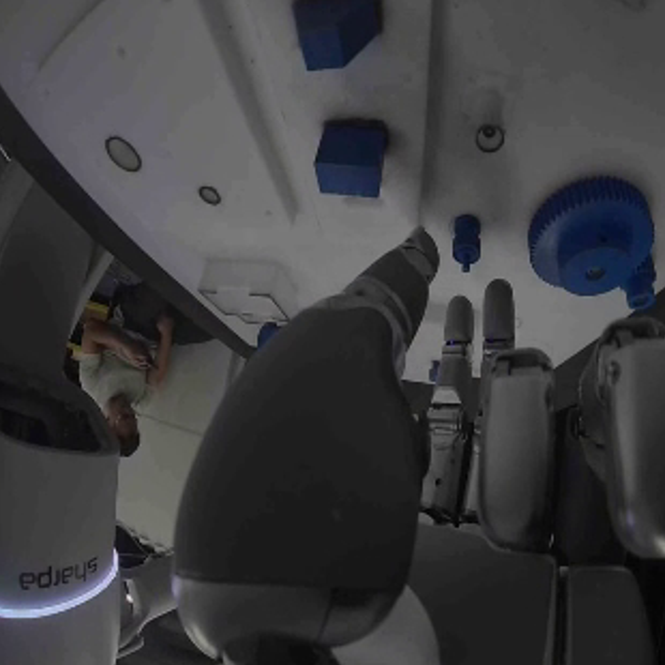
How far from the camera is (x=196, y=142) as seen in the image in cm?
11.7

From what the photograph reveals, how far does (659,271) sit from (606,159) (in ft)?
0.285

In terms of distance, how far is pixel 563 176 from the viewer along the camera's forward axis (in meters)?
0.088

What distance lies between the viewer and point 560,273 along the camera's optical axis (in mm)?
107

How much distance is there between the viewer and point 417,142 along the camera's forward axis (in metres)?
0.094

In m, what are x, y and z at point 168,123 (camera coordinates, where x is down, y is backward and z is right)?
(-0.071, -0.110, -0.075)

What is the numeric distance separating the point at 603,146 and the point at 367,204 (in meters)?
0.101

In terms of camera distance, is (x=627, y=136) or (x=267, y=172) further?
(x=267, y=172)

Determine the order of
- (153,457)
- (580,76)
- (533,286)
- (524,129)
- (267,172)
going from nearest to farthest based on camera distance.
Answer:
(580,76), (524,129), (267,172), (533,286), (153,457)

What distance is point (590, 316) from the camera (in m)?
0.158

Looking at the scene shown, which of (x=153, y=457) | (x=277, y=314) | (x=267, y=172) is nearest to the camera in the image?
(x=267, y=172)

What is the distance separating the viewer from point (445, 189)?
11.8 centimetres

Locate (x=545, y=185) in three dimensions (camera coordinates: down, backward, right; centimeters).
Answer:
(-5.2, -9.5, 8.5)

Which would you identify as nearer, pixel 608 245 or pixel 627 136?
pixel 627 136

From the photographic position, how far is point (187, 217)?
0.170m

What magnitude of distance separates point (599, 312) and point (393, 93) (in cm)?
19.0

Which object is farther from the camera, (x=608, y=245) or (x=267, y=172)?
(x=267, y=172)

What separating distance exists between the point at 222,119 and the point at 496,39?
0.100 m

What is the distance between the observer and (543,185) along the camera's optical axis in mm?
95

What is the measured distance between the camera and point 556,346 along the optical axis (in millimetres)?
207

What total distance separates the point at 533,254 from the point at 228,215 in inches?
6.35

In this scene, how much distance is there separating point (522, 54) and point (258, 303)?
0.208 m

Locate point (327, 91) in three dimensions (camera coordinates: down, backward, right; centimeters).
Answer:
(-6.4, -8.7, -0.5)
